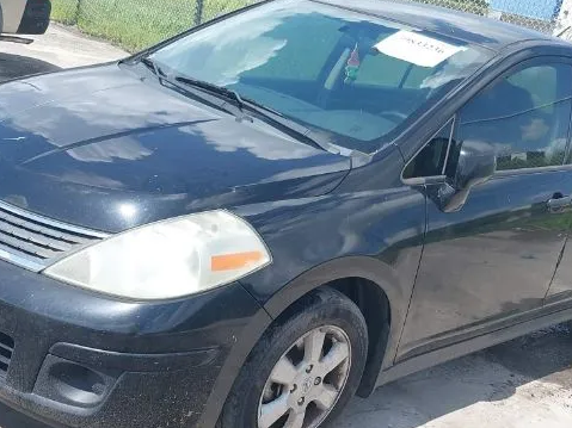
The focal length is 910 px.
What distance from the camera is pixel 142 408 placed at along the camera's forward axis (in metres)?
2.81

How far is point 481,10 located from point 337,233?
25.7 ft

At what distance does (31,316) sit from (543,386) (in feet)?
9.74

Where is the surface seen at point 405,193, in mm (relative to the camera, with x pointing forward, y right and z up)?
(3455, 456, 77)

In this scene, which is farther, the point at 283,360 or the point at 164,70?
the point at 164,70

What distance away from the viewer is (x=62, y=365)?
110 inches

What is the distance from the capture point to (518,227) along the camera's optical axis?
13.1 ft

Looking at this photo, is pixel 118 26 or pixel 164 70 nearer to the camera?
pixel 164 70

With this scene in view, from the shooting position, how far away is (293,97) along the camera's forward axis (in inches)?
152

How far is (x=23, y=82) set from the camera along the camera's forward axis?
390cm

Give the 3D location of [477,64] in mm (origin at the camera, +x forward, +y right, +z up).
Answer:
(3892, 821, 641)

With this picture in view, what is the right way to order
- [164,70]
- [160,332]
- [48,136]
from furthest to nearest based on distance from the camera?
1. [164,70]
2. [48,136]
3. [160,332]

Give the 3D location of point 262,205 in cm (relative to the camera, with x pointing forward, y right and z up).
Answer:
(302, -8, 3)

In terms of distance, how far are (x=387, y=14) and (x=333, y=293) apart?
1697 millimetres

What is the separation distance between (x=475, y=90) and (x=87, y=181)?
5.62 ft

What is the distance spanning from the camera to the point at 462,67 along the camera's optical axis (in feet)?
12.7

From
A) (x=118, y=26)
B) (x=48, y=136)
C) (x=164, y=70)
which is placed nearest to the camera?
(x=48, y=136)

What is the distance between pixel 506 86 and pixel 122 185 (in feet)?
6.15

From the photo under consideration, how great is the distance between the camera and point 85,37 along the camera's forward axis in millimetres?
13207

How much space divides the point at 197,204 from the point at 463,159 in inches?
44.5

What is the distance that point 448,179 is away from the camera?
3.60 meters

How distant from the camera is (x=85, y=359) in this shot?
2.74 m

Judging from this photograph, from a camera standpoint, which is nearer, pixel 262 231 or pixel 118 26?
pixel 262 231
